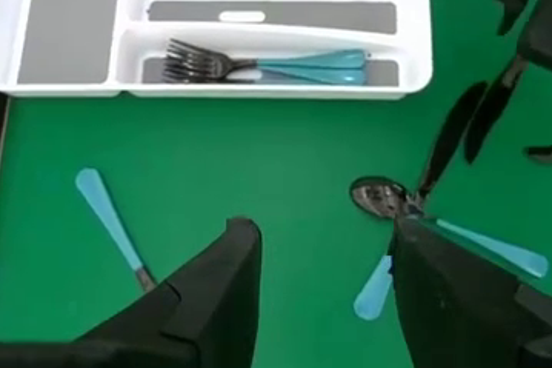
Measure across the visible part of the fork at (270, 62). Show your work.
True size ≈ 17.5 cm
Edges: (165, 61), (363, 63)
Apparent size = √((363 − 165)² + (63 − 61)²) = 198 px
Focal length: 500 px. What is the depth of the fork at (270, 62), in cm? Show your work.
Depth = focal length × true size / apparent size = 500 × 17.5 / 198 = 44.2 cm
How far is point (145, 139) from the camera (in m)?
0.445
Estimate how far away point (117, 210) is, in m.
0.429
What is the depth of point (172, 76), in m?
0.435
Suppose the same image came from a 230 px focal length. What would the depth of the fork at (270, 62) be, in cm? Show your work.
Depth = focal length × true size / apparent size = 230 × 17.5 / 198 = 20.3 cm
